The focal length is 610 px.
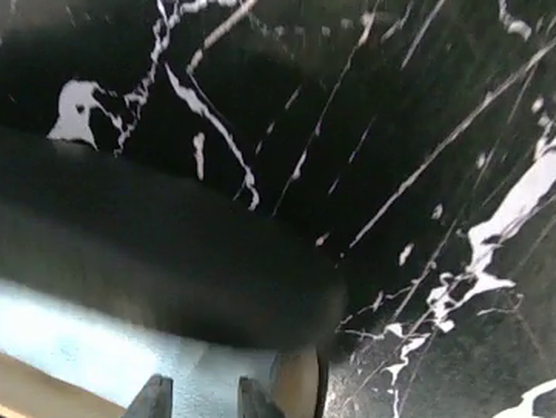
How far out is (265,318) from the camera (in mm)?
131

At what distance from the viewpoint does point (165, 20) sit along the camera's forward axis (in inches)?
5.36

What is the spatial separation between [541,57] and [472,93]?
0.51 inches

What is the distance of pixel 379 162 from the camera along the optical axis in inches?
5.28

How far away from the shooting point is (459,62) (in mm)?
120

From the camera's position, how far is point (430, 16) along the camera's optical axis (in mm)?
118

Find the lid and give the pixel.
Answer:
(20, 216)

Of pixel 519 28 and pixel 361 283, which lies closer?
pixel 519 28

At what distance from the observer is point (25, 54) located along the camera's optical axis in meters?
0.154

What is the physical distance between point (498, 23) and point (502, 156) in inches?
1.01

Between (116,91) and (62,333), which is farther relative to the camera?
(62,333)

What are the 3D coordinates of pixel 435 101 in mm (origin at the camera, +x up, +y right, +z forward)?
(21, 31, 124)

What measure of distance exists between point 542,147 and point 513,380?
2.28 inches

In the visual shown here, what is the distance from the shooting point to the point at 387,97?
12.7 centimetres

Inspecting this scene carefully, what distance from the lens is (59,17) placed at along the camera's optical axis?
0.476 ft

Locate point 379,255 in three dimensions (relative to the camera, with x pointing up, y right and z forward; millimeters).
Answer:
(-11, 23, 144)

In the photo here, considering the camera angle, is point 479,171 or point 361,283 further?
point 361,283

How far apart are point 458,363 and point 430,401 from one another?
0.015 metres
